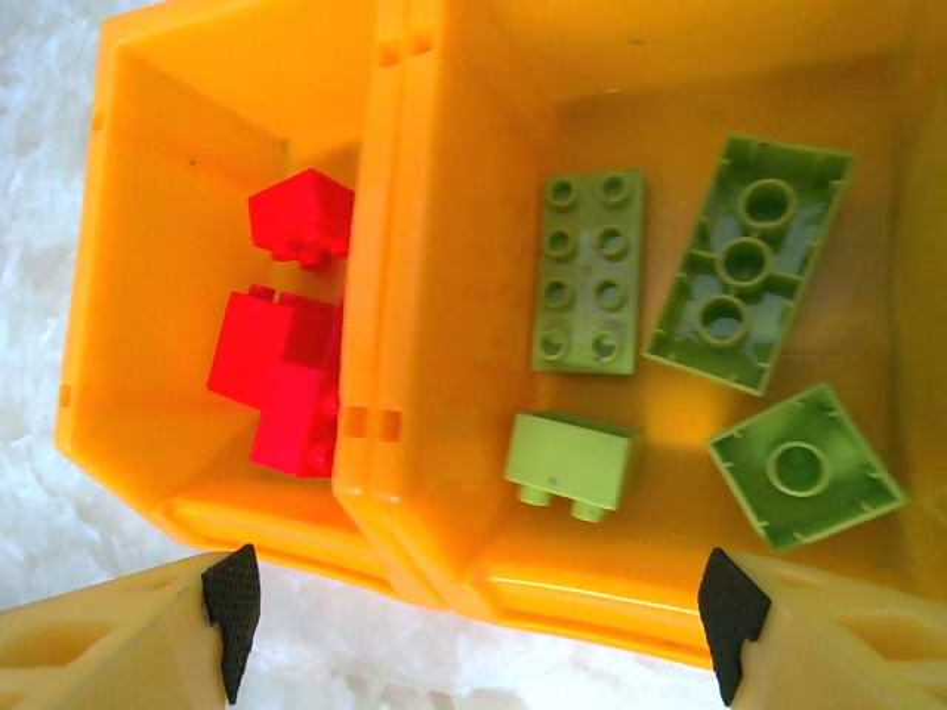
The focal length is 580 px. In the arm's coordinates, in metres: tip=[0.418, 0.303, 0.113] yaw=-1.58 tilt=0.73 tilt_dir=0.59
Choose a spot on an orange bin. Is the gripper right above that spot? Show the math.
Orange bin: pixel (441, 107)
Spot straight below the gripper: (595, 523)
Gap right in the picture ≈ -0.020 m
Gap up in the picture ≈ 0.100 m
Picture right, in the arm's axes = (cos(yaw), sin(yaw)) = (cos(-1.58), sin(-1.58)) = (-0.009, -1.000)
Picture up, in the arm's axes = (-sin(yaw), cos(yaw)) = (1.000, -0.009)
Move = gap right × picture right + gap up × picture up = -0.020 × (-0.009, -1.000) + 0.100 × (1.000, -0.009) = (0.100, 0.019) m
Target = tip + move = (0.418, 0.303) + (0.100, 0.019) = (0.518, 0.322) m
Length of the move = √(0.100² + 0.019²) = 0.102 m
Lined up (within 0.02 m)? 0.102 ≥ 0.02, so no
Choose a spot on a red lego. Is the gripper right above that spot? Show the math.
Red lego: pixel (301, 218)
Spot straight below the gripper: (595, 523)
Gap right in the picture ≈ -0.100 m
Gap up in the picture ≈ 0.101 m
Picture right, in the arm's axes = (cos(yaw), sin(yaw)) = (cos(-1.58), sin(-1.58)) = (-0.009, -1.000)
Picture up, in the arm's axes = (-sin(yaw), cos(yaw)) = (1.000, -0.009)
Move = gap right × picture right + gap up × picture up = -0.100 × (-0.009, -1.000) + 0.101 × (1.000, -0.009) = (0.102, 0.099) m
Target = tip + move = (0.418, 0.303) + (0.102, 0.099) = (0.520, 0.402) m
Length of the move = √(0.102² + 0.099²) = 0.142 m
Lined up (within 0.02 m)? 0.142 ≥ 0.02, so no
